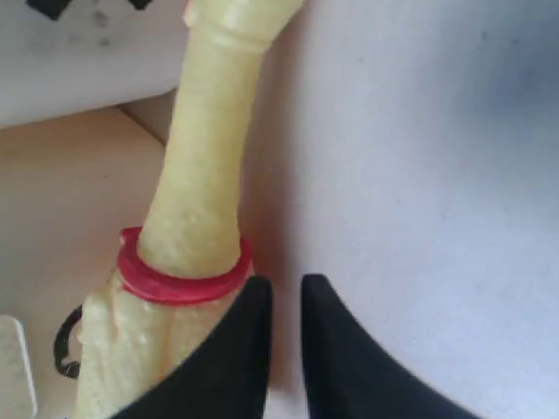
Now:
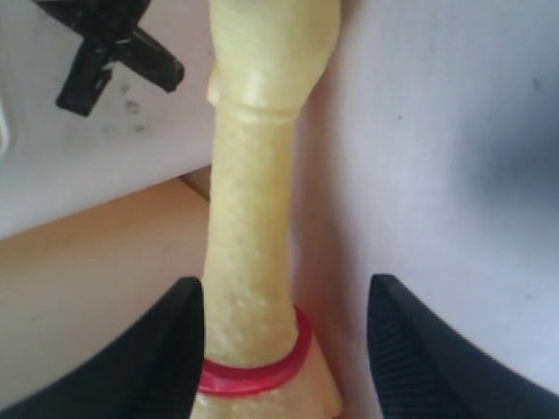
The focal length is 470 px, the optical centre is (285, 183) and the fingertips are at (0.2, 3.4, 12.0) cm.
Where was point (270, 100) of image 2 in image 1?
[248, 26]
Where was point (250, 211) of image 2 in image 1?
[213, 133]
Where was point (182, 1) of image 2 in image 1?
out of view
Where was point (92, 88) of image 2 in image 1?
out of view
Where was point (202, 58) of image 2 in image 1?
out of view
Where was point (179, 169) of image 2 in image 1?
[137, 93]
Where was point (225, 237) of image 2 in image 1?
[185, 156]
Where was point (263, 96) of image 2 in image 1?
[243, 20]
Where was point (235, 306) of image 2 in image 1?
[188, 223]
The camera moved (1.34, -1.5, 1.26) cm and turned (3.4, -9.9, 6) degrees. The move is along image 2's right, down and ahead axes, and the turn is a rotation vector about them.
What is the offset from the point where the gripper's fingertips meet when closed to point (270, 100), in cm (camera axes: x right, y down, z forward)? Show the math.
Same point in image 1: (248, 26)
Lens distortion: small
With the camera's turn undone = (248, 26) rotated by (-3.4, 9.9, -6) degrees = (315, 57)
Parallax in x = 315 − 270 = 45 px
Pixels from centre = 315 − 285 = 30 px
Depth = (focal length × move right − pixels from centre × move ahead) ÷ parallax = (470 × 1.34 − 30 × 1.26) ÷ 45 = (629.8 − 37.8) ÷ 45 = 592 ÷ 45 = 13.2 cm
Right of the camera = (x − centre x) × depth ÷ focal length = (270 − 285) × 13.2 ÷ 470 = -0.4 cm
Down from the camera = (y − centre y) × depth ÷ focal length = (100 − 183) × 13.2 ÷ 470 = -2.3 cm
From the fingertips = (right, down, depth) − fingertips = (-0.4, -2.3, 13.2) − (0.2, 3.4, 12.0) = (-0.6, -5.7, 1.2) cm
Would closing now pinch that exact spot? no
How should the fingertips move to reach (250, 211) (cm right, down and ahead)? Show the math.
Same point in image 1: (213, 133)
Lens distortion: small
With the camera's turn undone = (213, 133) rotated by (-3.4, 9.9, -6) degrees = (291, 165)
Parallax in y = 165 − 211 = -46 px
Pixels from centre = 165 − 183 = -18 px
Depth = (focal length × move down − pixels from centre × move ahead) ÷ parallax = (470 × (-1.5) − (-18) × 1.26) ÷ (-46) = (-705 − (-22.68)) ÷ (-46) = -682.32 ÷ (-46) = 14.8 cm
Right of the camera = (x − centre x) × depth ÷ focal length = (250 − 285) × 14.8 ÷ 470 = -1.1 cm
Down from the camera = (y − centre y) × depth ÷ focal length = (211 − 183) × 14.8 ÷ 470 = 0.9 cm
From the fingertips = (right, down, depth) − fingertips = (-1.1, 0.9, 14.8) − (0.2, 3.4, 12.0) = (-1.3, -2.5, 2.8) cm
Would closing now pinch that exact spot? no
